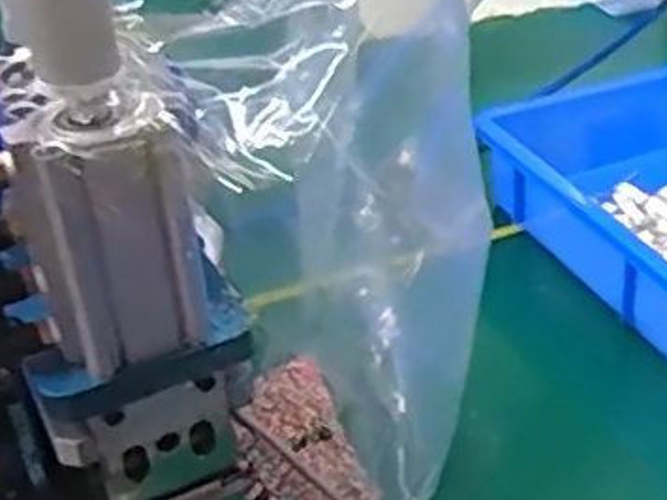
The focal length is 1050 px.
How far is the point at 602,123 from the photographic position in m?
0.902

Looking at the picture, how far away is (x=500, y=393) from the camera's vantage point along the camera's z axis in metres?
0.689

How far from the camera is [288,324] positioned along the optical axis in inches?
28.51

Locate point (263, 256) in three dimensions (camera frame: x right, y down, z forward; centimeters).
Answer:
(-4.2, 0.4, 70.4)

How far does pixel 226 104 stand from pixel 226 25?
0.045 metres

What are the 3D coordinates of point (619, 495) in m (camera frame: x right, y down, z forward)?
(0.169, 0.144, 0.603)

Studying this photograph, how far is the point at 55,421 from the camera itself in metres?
0.452

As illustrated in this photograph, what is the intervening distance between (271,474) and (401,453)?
0.071 m

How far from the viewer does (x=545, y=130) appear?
87.3 centimetres

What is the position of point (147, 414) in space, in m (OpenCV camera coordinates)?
(-0.076, 0.069, 0.463)

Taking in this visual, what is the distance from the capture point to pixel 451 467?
24.69 inches

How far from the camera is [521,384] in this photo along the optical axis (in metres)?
0.694

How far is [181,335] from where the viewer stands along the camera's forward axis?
448 mm

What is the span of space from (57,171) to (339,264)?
36.0cm

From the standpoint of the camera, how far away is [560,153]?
873mm
